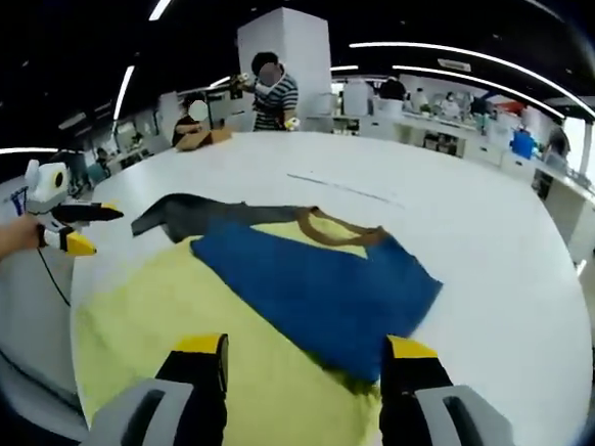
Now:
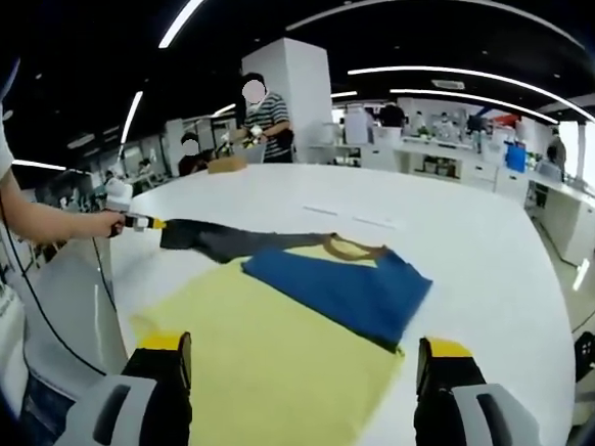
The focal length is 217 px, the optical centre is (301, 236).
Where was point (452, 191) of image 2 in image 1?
[457, 167]
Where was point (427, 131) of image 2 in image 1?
[430, 109]
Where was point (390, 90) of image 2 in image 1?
[392, 66]
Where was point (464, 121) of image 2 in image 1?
[468, 103]
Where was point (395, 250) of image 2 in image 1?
[393, 234]
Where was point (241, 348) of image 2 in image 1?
hidden
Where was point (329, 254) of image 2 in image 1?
[304, 234]
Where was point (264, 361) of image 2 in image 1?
hidden
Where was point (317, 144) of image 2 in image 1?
[313, 115]
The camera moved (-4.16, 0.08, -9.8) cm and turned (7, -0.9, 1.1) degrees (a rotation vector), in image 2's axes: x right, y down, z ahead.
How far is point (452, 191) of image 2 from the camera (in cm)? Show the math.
Same point in image 1: (457, 167)
Lens distortion: too large to triangulate
Depth: about 67.8 cm
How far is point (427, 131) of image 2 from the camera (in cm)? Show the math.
Same point in image 1: (430, 109)
Lens distortion: too large to triangulate
Depth: about 404.0 cm
